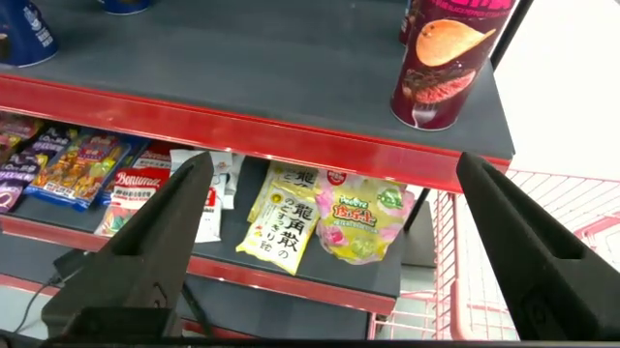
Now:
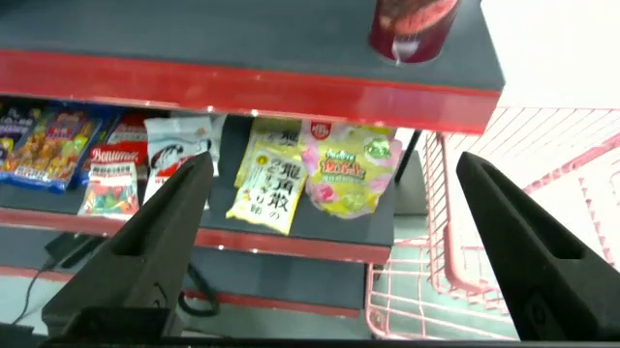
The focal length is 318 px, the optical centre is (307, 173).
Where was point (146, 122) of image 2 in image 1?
[172, 151]
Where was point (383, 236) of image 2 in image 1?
[389, 286]
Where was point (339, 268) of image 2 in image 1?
[341, 314]
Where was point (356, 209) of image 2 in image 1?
[364, 255]
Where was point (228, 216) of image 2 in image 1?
[237, 250]
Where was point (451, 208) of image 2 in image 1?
[460, 265]
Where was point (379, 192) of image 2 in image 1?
[388, 241]
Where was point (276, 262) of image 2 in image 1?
[278, 301]
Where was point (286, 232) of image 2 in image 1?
[293, 272]
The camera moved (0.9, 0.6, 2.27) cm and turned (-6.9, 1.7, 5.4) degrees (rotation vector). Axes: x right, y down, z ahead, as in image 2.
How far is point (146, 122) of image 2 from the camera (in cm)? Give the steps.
Same point in image 1: (172, 151)
Lens distortion: small
With the camera's turn undone = (172, 151) rotated by (6.9, -1.7, -5.4) degrees = (155, 125)
Parallax in x = 155 - 146 = 9 px, too small to triangulate
Estimated depth ~ 69.7 cm
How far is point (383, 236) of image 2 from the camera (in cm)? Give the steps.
Same point in image 1: (389, 286)
Lens distortion: small
With the camera's turn undone = (389, 286) rotated by (6.9, -1.7, -5.4) degrees = (385, 236)
Parallax in x = 385 - 383 = 2 px, too small to triangulate
Estimated depth ~ 63.0 cm
